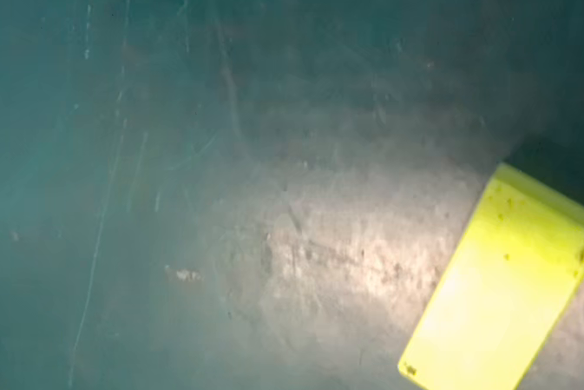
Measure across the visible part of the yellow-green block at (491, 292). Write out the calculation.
Actual size ~ 3.0 cm
Edge pixels: (447, 267), (552, 327)
Apparent size = sqrt((552 - 447)**2 + (327 - 267)**2) = 121 px
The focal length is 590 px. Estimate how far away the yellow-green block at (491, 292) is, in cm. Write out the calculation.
Depth = focal length * actual size / apparent size = 590 * 3.0 / 121 = 14.6 cm
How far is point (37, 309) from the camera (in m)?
0.23
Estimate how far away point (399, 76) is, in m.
0.16
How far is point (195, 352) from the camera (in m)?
0.21
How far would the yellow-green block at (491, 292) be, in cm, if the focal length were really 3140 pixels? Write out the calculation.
Depth = focal length * actual size / apparent size = 3140 * 3.0 / 121 = 77.9 cm
